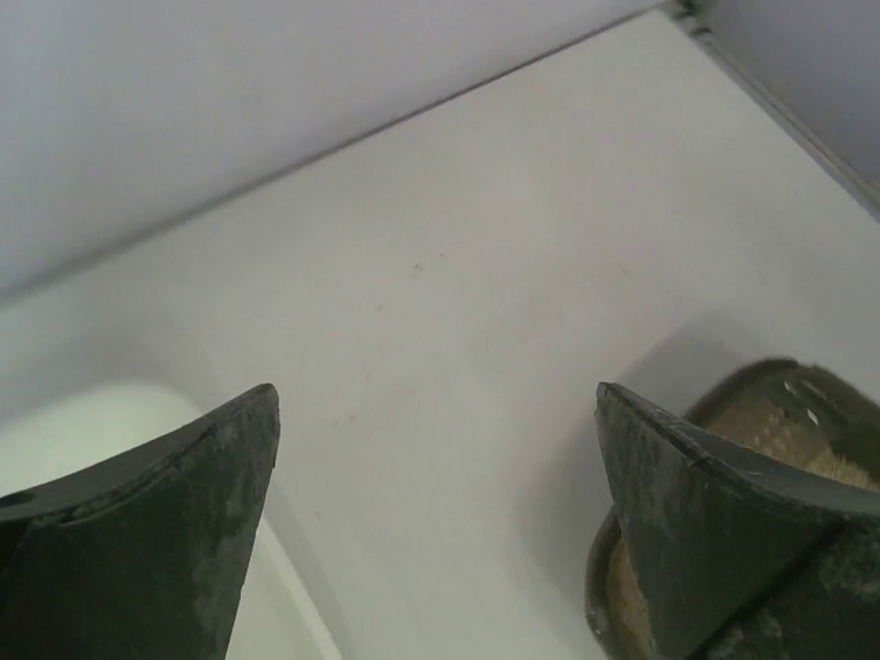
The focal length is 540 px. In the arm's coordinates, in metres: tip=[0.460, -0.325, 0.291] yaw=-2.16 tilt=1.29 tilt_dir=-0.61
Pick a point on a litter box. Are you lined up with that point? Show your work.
Litter box: at (805, 420)
Spot straight below the gripper: (417, 502)
Offset right in the picture: about 0.258 m
Offset up in the picture: about 0.044 m
Picture right, in the arm's axes = (cos(yaw), sin(yaw)) = (cos(-2.16), sin(-2.16)) = (-0.556, -0.831)
Picture up, in the arm's axes = (-sin(yaw), cos(yaw)) = (0.831, -0.556)
Move = offset right * picture right + offset up * picture up = 0.258 * (-0.556, -0.831) + 0.044 * (0.831, -0.556) = (-0.107, -0.239) m
Target = tip + move = (0.460, -0.325) + (-0.107, -0.239) = (0.353, -0.564) m
Length of the move = sqrt((-0.107)^2 + (-0.239)^2) = 0.262 m
Lined up (within 0.02 m)? 0.262 >= 0.02, so no
